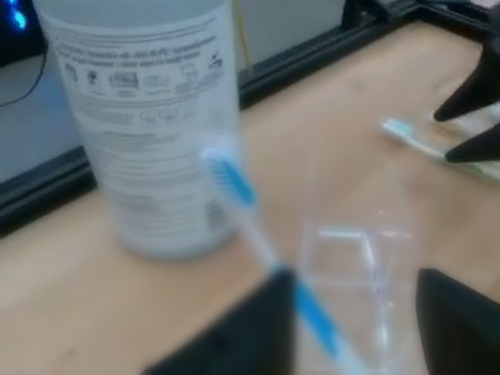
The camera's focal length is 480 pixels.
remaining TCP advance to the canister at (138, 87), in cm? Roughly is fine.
16 centimetres

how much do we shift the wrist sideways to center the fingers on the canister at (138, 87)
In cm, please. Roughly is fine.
Left 10 centimetres

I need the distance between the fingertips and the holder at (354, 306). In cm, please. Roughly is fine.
23 centimetres

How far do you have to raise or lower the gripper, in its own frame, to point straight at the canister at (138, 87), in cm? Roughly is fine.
Up 3 centimetres

